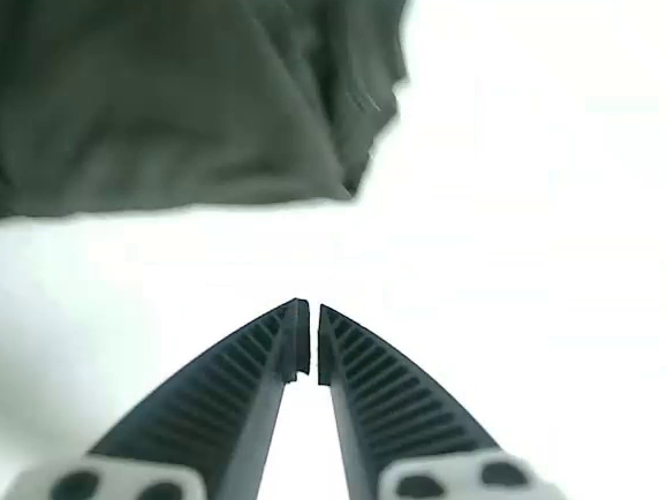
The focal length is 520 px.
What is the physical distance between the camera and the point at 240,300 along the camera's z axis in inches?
9.77

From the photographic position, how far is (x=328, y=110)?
22.1 centimetres

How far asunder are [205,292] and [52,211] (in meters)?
0.075

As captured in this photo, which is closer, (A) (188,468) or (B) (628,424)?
(A) (188,468)

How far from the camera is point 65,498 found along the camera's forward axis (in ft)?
0.237

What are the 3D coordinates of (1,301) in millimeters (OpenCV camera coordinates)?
(-153, 24, 243)

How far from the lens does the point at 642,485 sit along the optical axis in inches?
11.27

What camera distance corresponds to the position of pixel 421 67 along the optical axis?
22.3cm

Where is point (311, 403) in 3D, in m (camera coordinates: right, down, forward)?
(-0.011, 0.078, 0.264)

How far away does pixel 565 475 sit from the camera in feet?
0.925

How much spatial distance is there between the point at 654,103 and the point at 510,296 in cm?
10.8

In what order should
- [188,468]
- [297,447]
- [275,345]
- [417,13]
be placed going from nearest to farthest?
[188,468], [275,345], [417,13], [297,447]

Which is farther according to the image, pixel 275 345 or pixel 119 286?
pixel 119 286

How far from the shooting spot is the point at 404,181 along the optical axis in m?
0.236

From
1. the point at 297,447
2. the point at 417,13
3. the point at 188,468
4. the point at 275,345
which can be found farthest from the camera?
the point at 297,447

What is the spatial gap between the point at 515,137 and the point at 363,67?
7.6 cm

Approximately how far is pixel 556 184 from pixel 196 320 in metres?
0.181

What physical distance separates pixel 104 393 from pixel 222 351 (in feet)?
0.586

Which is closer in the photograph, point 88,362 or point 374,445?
point 374,445

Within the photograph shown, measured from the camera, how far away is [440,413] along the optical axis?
92mm

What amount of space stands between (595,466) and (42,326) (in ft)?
0.957

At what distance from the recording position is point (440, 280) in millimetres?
250

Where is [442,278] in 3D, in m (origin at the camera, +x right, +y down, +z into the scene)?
(0.053, 0.014, 0.249)
